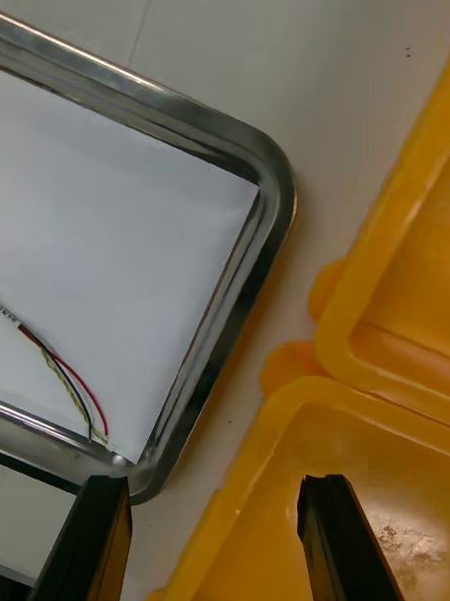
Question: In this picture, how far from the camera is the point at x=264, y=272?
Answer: From the lens, the point at x=264, y=272 is about 22 centimetres away.

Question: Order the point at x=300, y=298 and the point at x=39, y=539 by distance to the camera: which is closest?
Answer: Of the point at x=300, y=298 and the point at x=39, y=539, the camera is closer to the point at x=300, y=298.

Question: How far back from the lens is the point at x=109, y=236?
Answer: In camera coordinates, the point at x=109, y=236 has a depth of 24 centimetres.

